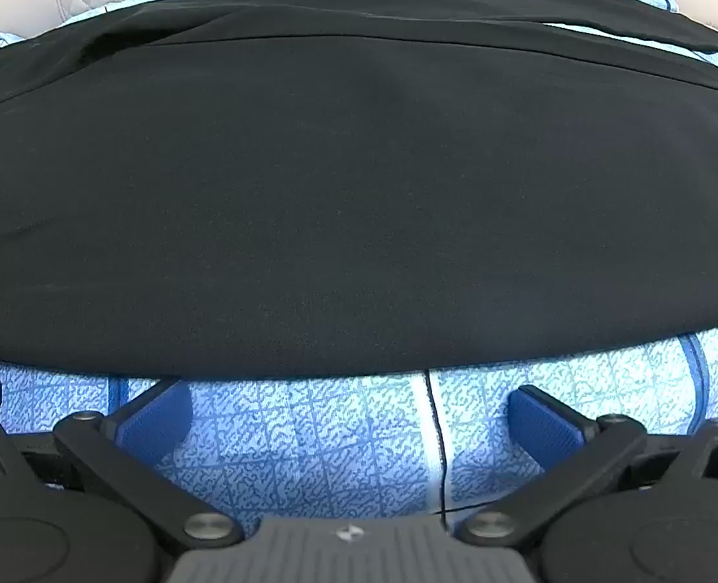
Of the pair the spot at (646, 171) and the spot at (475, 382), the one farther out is the spot at (646, 171).
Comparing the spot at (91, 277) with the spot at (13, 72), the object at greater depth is the spot at (13, 72).
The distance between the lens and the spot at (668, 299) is 160mm.
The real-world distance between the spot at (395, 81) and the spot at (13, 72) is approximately 289mm.
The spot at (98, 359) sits 150mm from the camera.
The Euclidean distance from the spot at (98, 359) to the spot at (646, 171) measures 247mm.
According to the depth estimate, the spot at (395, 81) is 231mm from the camera.
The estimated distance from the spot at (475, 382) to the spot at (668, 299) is 87mm.
